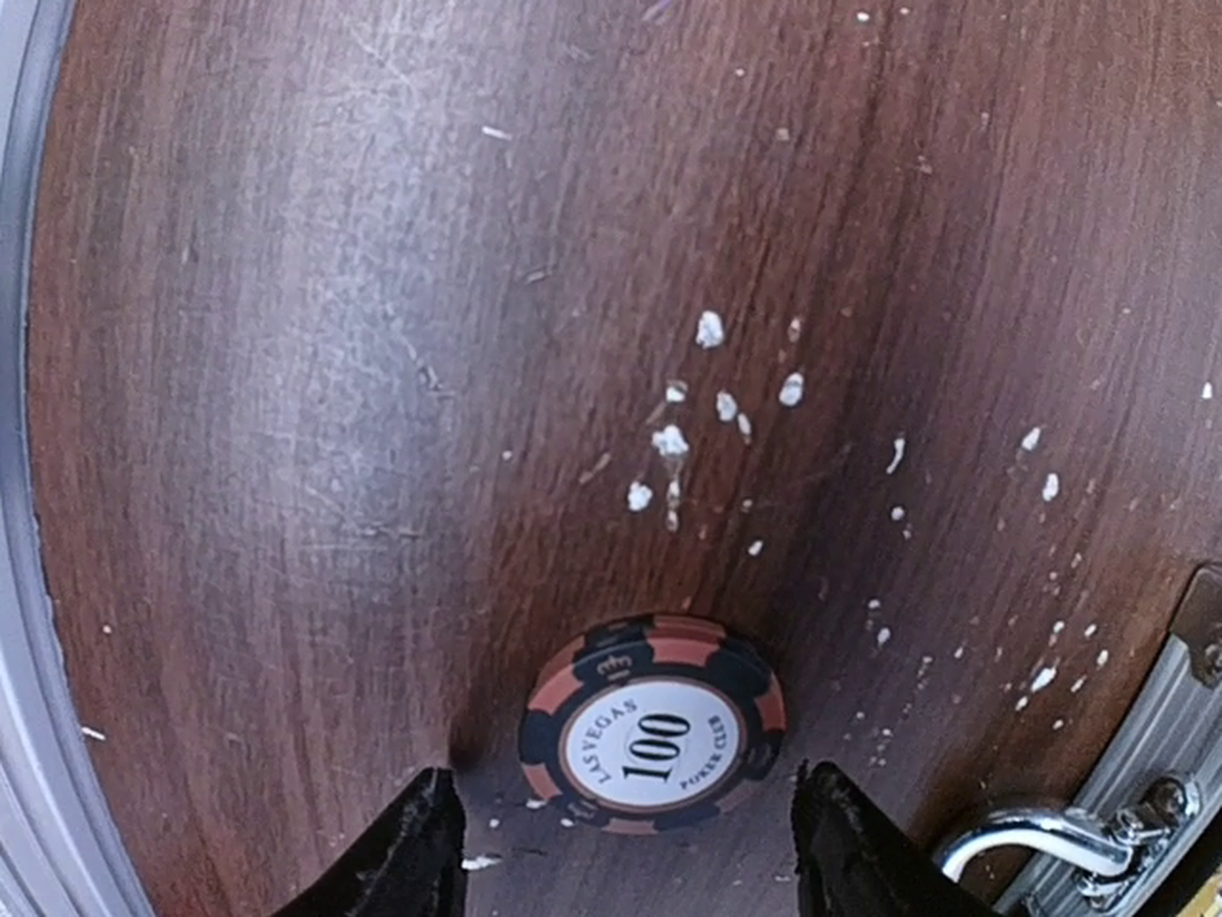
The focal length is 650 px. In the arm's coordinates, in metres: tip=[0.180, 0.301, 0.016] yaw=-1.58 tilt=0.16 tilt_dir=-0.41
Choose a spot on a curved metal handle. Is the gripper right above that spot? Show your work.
Curved metal handle: pixel (1072, 835)
Spot straight below the gripper: (631, 800)
Offset right in the picture ≈ 0.084 m
Offset up in the picture ≈ -0.019 m
Picture right, in the arm's axes = (cos(yaw), sin(yaw)) = (cos(-1.58), sin(-1.58)) = (-0.009, -1.000)
Picture up, in the arm's axes = (-sin(yaw), cos(yaw)) = (1.000, -0.009)
Move = offset right × picture right + offset up × picture up = 0.084 × (-0.009, -1.000) + (-0.019) × (1.000, -0.009) = (-0.020, -0.084) m
New position = tip + move = (0.180, 0.301) + (-0.020, -0.084) = (0.160, 0.217) m
Distance to move = √((-0.020)² + (-0.084)²) = 0.086 m
Lined up (within 0.02 m)? 0.086 ≥ 0.02, so no
